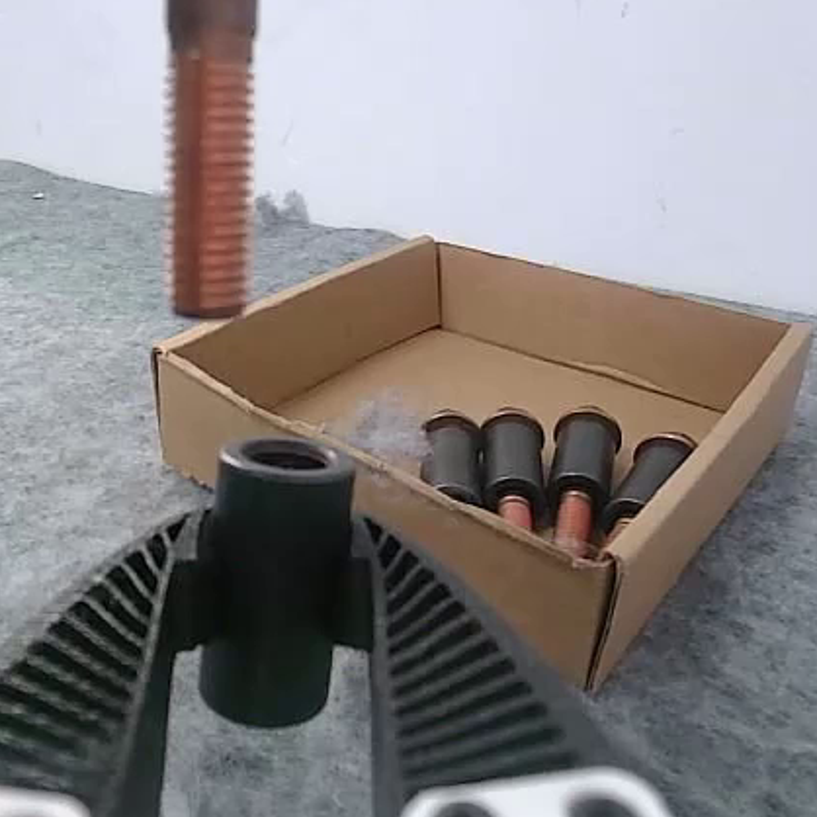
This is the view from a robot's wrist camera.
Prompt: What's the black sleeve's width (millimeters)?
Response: about 20 mm

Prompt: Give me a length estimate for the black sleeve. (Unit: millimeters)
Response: about 39 mm

